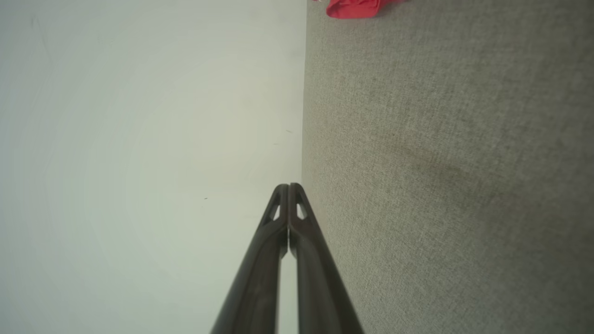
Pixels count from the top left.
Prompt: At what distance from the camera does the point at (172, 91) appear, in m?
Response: 0.421 m

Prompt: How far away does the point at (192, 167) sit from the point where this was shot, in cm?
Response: 47.0 cm

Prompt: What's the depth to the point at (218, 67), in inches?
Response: 16.7 in

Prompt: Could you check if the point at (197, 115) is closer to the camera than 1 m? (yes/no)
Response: Yes

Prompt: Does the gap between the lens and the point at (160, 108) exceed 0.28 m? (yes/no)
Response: Yes

